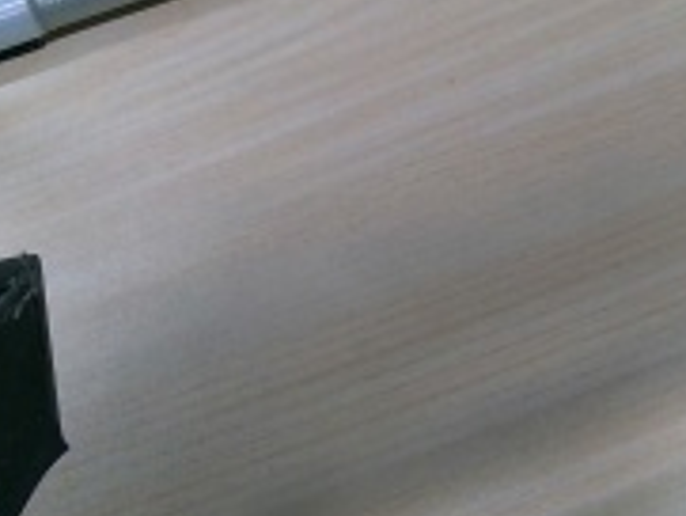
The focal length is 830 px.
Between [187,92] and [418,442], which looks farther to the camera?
[187,92]

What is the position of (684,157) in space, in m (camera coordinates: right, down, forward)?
(0.061, -0.018, 0.144)

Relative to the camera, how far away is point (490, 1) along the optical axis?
0.518 ft

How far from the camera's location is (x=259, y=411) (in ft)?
0.433

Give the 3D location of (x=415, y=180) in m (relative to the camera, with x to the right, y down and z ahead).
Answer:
(0.013, -0.014, 0.145)

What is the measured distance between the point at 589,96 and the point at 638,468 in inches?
2.62

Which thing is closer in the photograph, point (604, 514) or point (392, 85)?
point (604, 514)

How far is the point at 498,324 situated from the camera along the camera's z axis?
0.135 metres

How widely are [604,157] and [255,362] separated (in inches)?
2.78

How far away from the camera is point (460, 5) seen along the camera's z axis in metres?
0.158

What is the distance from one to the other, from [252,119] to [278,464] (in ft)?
0.203

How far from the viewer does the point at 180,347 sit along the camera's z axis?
137 millimetres

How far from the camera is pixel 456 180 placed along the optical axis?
0.474 feet

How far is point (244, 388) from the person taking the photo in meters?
0.133

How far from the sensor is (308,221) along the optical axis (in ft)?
0.470

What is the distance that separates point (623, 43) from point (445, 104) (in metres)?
0.037

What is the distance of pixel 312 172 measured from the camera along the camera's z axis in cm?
14.7

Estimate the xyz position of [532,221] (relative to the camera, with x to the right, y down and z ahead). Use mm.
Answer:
(33, -6, 141)

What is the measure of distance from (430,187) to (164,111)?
5.1cm

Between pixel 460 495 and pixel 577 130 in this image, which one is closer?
pixel 460 495

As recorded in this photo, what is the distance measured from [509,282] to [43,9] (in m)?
0.098
